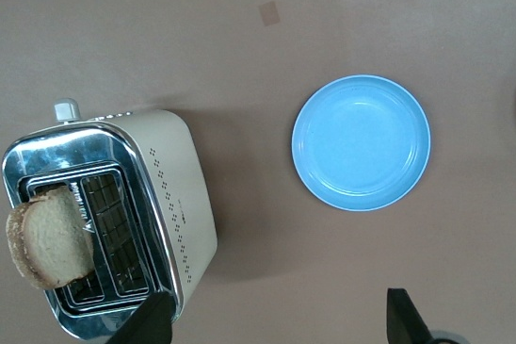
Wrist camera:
The gripper needs to line up with the bread at (49, 239); what side-to-side move does that take (mm)? No need to be exact. Just the number. Count left as positive.
251
Fingertips: closer than 700 millimeters to the blue plate at (361, 131)? Yes or no?
yes
Find the depth of the bread at (49, 239). I need it in mm. No need to be exact. Just the number.
369
Which ways, and how much each, should the gripper shift so its fingertips land on the toaster at (128, 166) (mm)? No need to be exact. Just the number. Use signs: + is left and down and forward.
[171, -36, 214]
